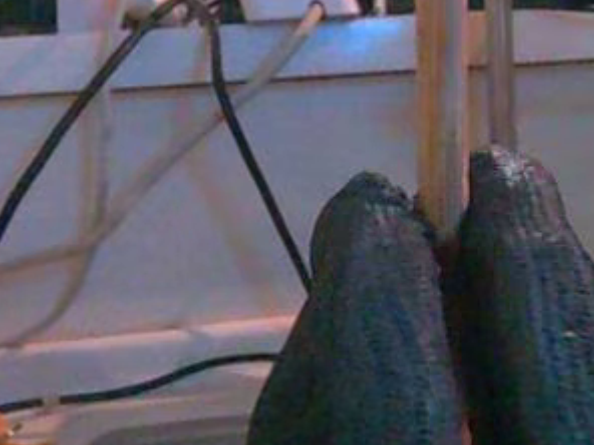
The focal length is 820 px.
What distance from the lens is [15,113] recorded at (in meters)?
0.502

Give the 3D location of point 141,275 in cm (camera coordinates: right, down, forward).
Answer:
(-9.8, 3.3, 53.5)

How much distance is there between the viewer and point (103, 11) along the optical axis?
50.6 centimetres

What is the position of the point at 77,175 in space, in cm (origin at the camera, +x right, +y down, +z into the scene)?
(-13.4, -3.0, 51.2)

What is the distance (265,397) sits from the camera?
0.230 feet

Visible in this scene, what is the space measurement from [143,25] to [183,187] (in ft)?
0.344

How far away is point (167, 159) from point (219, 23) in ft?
0.299

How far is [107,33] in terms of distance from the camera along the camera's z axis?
0.486 metres

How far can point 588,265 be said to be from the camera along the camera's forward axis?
0.076 meters

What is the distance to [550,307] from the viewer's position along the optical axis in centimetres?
6.8

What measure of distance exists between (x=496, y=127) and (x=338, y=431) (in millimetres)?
452

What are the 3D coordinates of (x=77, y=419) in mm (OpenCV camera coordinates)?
(-128, 115, 502)

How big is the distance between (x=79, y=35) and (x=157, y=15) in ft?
0.166

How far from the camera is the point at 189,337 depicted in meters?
0.541

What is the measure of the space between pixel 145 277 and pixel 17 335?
0.086 metres

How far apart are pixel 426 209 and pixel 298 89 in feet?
1.424

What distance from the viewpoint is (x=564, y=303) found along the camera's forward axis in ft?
0.225

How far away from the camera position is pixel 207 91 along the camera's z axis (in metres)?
0.506
